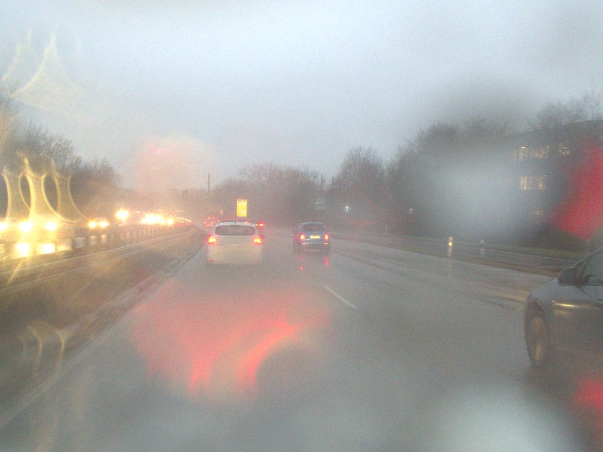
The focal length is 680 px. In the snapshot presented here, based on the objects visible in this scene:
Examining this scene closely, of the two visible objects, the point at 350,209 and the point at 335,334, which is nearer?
the point at 335,334

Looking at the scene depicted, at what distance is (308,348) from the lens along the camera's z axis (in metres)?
8.55

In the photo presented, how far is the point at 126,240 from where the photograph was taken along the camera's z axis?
2047cm

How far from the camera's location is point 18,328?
29.4ft

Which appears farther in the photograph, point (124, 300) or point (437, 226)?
point (437, 226)

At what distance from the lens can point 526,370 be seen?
7.51 m

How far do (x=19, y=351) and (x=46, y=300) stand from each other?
170 inches

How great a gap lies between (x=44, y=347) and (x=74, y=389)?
191 centimetres

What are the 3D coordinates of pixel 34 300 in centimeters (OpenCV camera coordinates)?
(-447, 119, 1131)

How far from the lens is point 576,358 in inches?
270

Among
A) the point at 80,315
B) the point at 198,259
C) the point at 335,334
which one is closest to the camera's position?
the point at 335,334

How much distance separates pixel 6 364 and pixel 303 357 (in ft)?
10.4

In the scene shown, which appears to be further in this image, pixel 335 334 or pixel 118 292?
pixel 118 292

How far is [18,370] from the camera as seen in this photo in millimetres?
6931

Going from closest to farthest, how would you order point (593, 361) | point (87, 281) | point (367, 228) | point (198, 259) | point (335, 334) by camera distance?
point (593, 361)
point (335, 334)
point (87, 281)
point (198, 259)
point (367, 228)

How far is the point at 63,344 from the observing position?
8.30m

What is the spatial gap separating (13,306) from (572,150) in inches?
1771

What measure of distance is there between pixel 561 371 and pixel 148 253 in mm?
20486

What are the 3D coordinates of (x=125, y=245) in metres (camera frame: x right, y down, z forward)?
(-5.35, 0.57, 20.62)

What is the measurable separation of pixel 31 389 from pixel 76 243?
7.95m

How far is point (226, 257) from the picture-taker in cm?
1934

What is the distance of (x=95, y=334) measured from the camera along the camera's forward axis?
9.18 metres

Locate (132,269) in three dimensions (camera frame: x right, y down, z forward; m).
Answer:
(-4.96, 1.23, 19.93)
